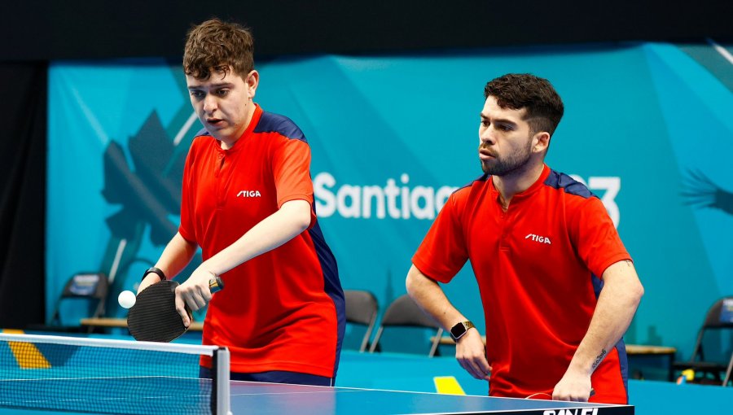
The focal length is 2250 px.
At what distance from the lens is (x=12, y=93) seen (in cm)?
2150

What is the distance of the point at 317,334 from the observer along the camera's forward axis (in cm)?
756

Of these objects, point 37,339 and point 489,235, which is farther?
point 489,235

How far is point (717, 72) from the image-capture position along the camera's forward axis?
16109 mm

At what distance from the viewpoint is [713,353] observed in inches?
642

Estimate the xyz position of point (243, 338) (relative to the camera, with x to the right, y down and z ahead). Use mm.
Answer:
(-413, 443, 7586)

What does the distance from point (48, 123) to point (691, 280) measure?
7.76m

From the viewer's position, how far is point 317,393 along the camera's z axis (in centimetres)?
678

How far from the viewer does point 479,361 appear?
7422 millimetres

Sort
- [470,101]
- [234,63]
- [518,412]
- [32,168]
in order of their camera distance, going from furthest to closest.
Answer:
[32,168], [470,101], [234,63], [518,412]

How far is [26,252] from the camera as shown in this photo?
853 inches

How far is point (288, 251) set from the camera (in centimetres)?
741

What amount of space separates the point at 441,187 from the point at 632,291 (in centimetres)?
1111

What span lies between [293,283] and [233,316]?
10.4 inches

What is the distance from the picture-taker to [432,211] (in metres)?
18.0

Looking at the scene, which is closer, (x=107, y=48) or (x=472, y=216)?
(x=472, y=216)

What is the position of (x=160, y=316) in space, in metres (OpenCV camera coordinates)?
(-0.63, 0.33, 6.92)

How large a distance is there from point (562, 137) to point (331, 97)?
2.52 meters

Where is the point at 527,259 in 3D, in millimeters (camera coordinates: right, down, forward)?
(530, 170, 7410)

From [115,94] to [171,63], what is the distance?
0.87m

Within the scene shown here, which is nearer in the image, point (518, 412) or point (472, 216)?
point (518, 412)

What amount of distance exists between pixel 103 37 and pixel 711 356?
23.5ft

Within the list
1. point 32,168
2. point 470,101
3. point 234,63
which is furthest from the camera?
point 32,168
